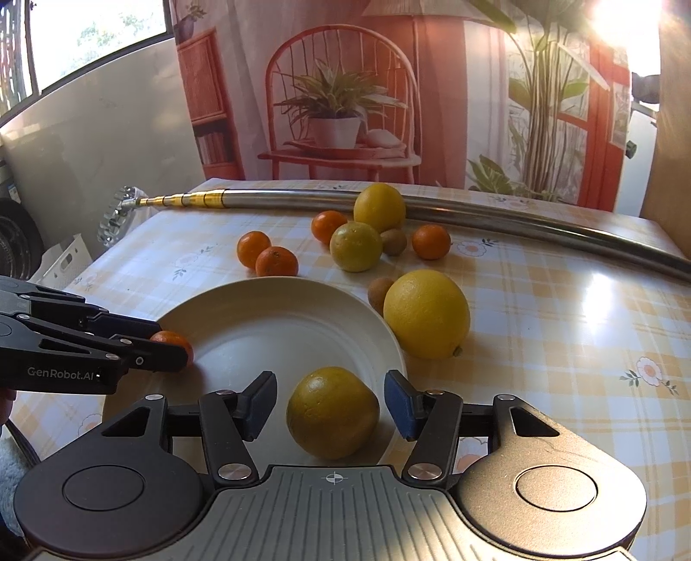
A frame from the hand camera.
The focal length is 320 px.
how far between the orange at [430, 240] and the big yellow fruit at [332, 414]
approximately 21.0cm
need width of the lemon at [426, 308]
approximately 4.9cm
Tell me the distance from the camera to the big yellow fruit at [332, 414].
approximately 12.7cm
